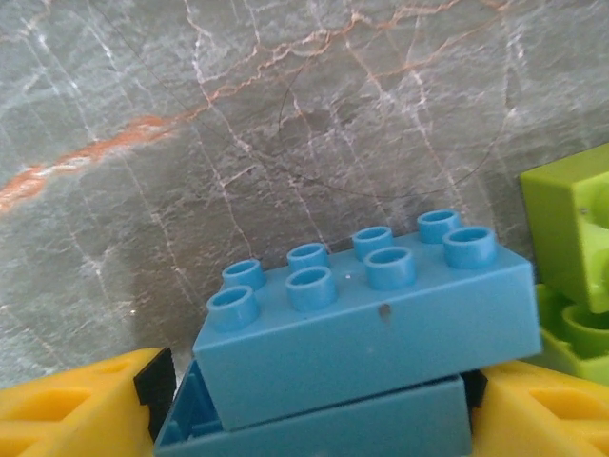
> Rotate this image 180 degrees: would the blue lego located at (392,313) then appear higher than the lime green lego located at (565,190)?
yes
> As a diptych made by cutting this image in two, which panel shows the lime green lego located at (565,190), right or left?
right
> Suppose the robot picks up the blue lego located at (392,313), then the lime green lego located at (565,190). Which way does its hand move between the picks, right or left?
right
